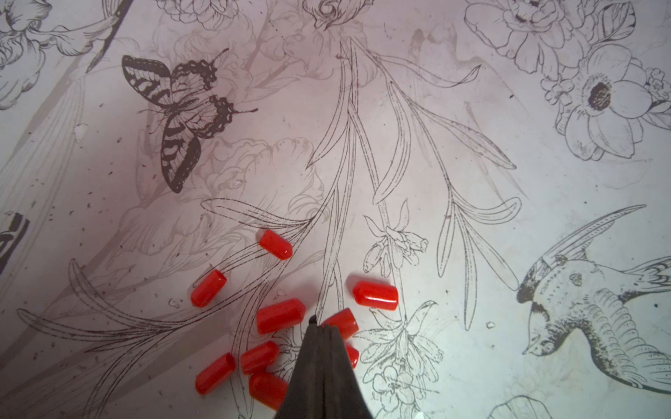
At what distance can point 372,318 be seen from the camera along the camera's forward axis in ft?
0.417

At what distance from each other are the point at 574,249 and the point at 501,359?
78 mm

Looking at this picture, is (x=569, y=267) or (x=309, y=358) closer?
(x=309, y=358)

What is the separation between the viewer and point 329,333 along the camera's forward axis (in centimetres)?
8.8

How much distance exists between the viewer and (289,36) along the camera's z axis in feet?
0.514

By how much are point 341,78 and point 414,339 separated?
6.02 inches

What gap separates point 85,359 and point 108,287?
32 millimetres

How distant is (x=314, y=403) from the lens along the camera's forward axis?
0.191ft

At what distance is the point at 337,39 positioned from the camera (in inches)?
6.26

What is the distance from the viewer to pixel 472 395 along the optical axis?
0.123 metres

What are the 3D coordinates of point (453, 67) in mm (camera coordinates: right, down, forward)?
(89, -89, 161)

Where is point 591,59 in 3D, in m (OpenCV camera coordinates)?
(0.194, -0.099, 0.170)

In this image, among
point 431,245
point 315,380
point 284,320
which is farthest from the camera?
point 431,245

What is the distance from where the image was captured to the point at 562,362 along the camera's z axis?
12.9 centimetres

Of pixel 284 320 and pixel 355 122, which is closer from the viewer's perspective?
pixel 284 320

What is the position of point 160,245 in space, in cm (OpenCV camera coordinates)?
(-8.8, 2.0, 12.7)

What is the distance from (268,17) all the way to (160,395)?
21.5cm

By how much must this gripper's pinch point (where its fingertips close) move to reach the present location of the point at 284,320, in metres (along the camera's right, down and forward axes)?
(-0.020, 0.003, 0.020)

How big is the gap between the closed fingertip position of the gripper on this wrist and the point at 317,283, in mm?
35

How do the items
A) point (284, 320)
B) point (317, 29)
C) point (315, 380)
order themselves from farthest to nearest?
point (317, 29), point (284, 320), point (315, 380)

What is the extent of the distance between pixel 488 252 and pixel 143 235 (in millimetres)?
195

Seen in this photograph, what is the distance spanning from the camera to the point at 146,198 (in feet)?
0.429

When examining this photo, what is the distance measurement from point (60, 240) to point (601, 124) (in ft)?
1.108

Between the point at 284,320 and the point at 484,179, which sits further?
the point at 484,179

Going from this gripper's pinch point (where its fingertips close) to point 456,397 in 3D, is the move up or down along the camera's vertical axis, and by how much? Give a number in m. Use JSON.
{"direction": "down", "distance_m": 0.044}

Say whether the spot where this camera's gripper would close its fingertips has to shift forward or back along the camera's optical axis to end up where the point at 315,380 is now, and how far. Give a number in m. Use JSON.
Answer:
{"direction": "back", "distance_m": 0.030}

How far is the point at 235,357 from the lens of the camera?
11.9cm
